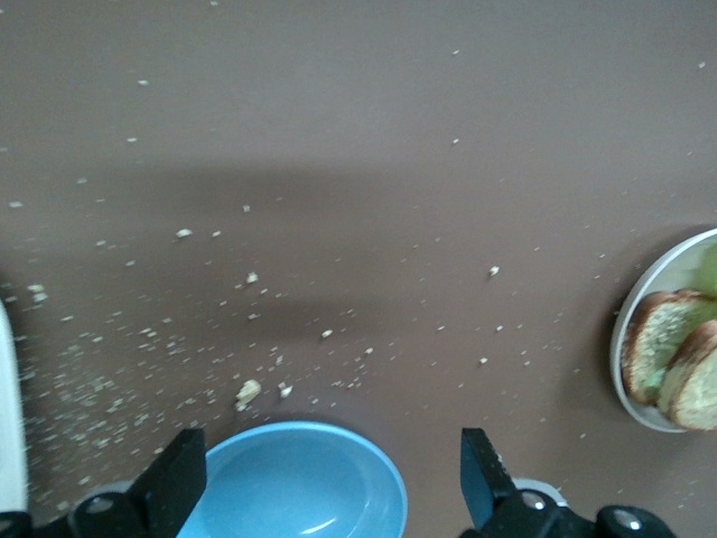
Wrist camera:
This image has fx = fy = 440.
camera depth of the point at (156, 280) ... 298 mm.
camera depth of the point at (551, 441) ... 412 mm.
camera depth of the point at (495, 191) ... 328 mm.
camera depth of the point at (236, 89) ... 275 mm.
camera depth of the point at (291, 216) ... 304 mm.
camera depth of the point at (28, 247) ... 277 mm.
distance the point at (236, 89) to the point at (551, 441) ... 405 mm.
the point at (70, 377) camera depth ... 305 mm.
